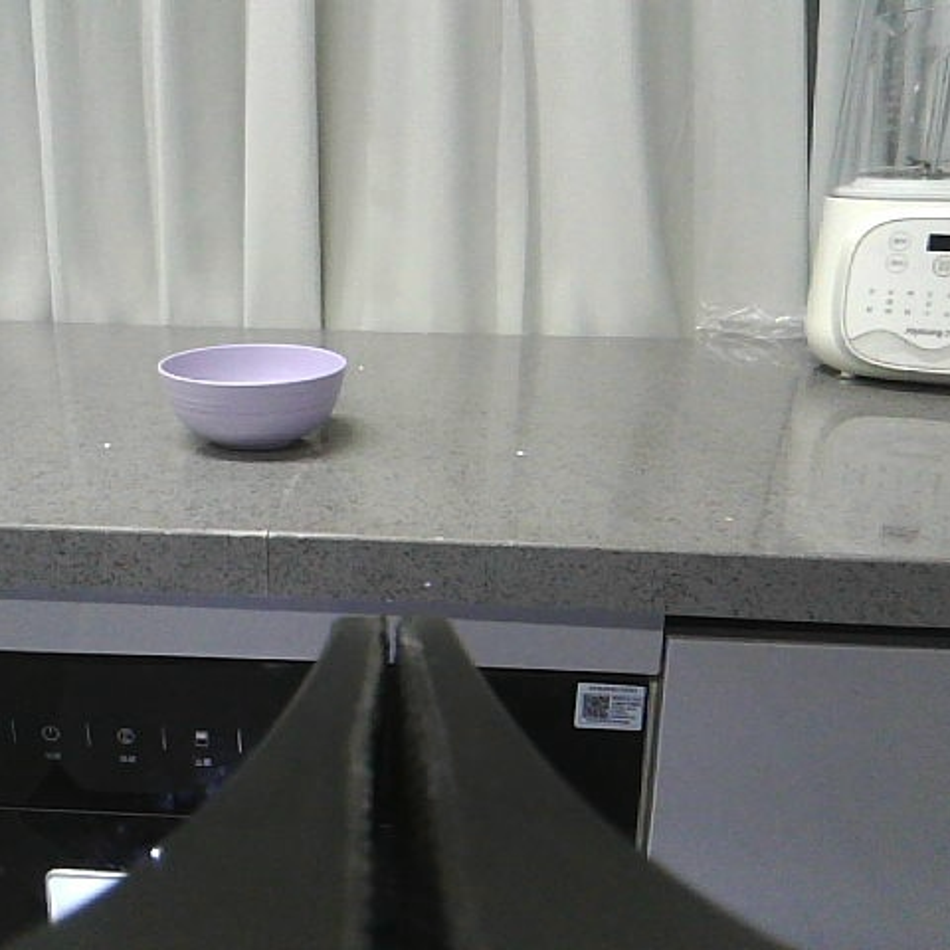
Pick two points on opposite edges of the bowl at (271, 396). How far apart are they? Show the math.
Actual size ≈ 11.4 cm
Edges: (169, 396), (337, 396)
Size in the image = 337 - 169 = 168 px
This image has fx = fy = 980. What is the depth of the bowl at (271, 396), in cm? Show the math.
Distance = focal length * actual size / size in the image = 980 * 11.4 / 168 = 66.5 cm
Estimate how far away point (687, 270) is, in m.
1.144
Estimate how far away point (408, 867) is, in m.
0.096
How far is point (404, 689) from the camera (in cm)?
10.3
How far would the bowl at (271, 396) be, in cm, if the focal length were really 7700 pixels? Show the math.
Distance = focal length * actual size / size in the image = 7700 * 11.4 / 168 = 522.5 cm
